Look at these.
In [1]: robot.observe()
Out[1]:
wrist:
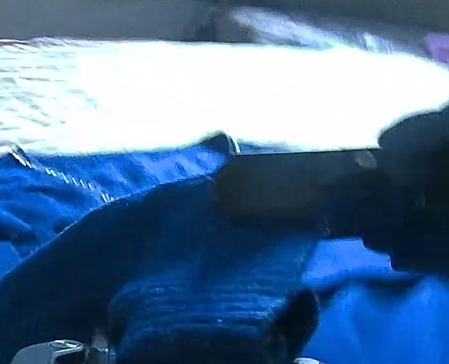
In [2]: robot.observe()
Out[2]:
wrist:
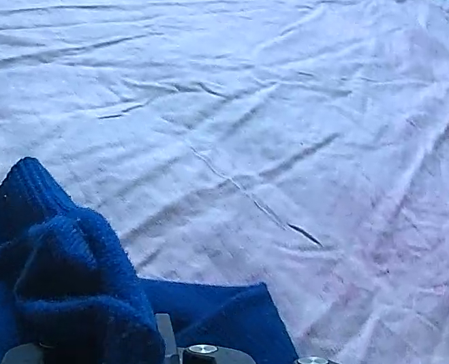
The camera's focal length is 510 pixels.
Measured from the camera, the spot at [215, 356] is 99 millimetres away.
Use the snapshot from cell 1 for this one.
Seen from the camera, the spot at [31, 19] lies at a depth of 1466 millimetres.
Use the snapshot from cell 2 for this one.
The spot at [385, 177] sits 340 millimetres from the camera.
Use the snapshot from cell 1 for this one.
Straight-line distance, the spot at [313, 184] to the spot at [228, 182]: 22 millimetres.
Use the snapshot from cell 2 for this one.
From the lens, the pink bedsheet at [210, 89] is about 378 millimetres away.
